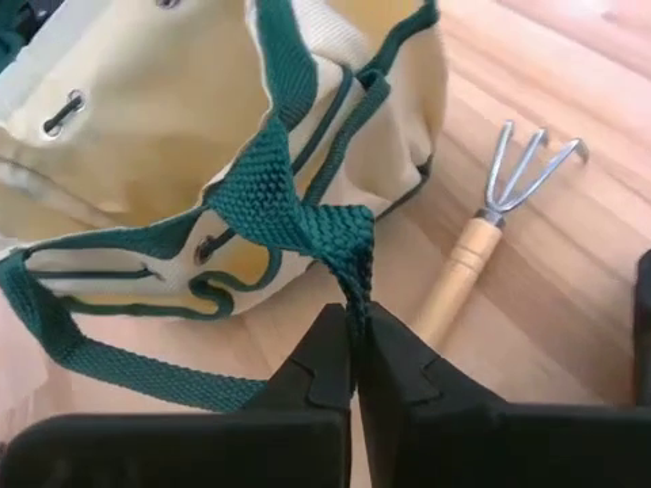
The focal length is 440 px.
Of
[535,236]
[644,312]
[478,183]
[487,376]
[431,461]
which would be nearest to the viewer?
[431,461]

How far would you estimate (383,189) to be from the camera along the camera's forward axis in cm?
19.9

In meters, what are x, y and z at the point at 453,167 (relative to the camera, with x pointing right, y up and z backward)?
(0.074, 0.044, -0.256)

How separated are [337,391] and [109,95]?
0.161 m

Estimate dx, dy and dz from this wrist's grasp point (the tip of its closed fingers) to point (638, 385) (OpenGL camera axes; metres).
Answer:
(0.099, -0.029, -0.041)

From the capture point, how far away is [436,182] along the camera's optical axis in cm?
25.6

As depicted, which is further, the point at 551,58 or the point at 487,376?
the point at 551,58

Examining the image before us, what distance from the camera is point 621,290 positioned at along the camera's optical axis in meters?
0.203

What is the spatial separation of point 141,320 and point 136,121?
150 mm

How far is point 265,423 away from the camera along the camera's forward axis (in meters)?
0.034

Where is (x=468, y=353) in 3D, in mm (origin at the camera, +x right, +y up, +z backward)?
(68, -52, -211)

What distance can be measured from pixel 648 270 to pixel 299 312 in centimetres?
16.2

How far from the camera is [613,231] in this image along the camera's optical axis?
0.215 m

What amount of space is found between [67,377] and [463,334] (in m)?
0.249

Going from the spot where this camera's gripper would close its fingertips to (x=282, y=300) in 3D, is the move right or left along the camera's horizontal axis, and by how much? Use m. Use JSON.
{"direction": "left", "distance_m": 0.031}

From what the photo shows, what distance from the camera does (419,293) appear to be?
231 millimetres

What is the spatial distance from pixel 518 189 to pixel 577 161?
0.032 m

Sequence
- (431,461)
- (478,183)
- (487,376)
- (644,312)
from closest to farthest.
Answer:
(431,461), (644,312), (487,376), (478,183)

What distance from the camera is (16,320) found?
1.035ft

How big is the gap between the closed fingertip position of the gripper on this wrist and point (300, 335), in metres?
0.137

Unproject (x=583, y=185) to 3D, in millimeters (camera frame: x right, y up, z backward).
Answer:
(132, 30, -228)

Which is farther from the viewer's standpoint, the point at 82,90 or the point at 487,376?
the point at 487,376

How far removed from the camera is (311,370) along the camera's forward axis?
0.069m

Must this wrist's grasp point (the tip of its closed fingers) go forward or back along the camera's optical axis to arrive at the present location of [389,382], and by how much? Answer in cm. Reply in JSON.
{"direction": "back", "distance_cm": 3.9}

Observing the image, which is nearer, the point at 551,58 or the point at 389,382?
the point at 389,382

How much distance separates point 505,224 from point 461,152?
59 mm

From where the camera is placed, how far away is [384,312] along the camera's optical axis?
98 millimetres
